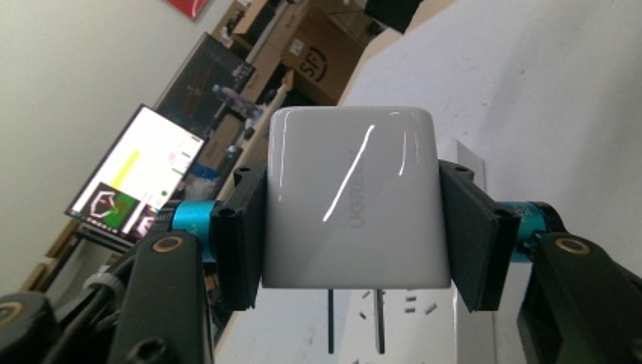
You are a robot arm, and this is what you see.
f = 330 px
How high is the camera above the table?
about 0.166 metres
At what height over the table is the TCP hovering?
about 0.115 metres
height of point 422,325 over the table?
about 0.029 metres
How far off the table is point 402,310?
about 0.029 metres
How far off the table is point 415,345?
about 0.028 metres
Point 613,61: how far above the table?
about 0.000 metres
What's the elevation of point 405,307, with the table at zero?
about 0.029 metres
